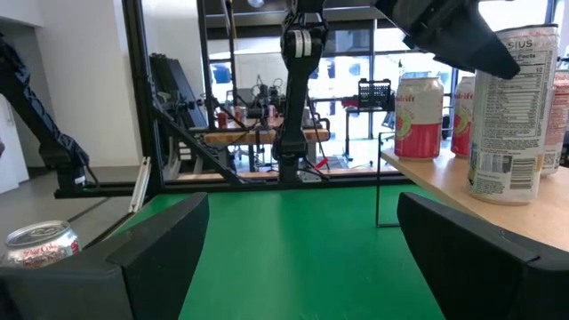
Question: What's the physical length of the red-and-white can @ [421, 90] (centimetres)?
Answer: 11.9 centimeters

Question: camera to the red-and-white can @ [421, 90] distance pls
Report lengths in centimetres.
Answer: 41.5 centimeters

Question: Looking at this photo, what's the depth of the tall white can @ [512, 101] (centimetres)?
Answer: 24.6 centimeters

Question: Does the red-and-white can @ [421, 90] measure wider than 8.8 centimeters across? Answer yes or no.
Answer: no

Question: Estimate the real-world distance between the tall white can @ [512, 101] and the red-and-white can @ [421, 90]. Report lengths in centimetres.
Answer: 17.6 centimeters

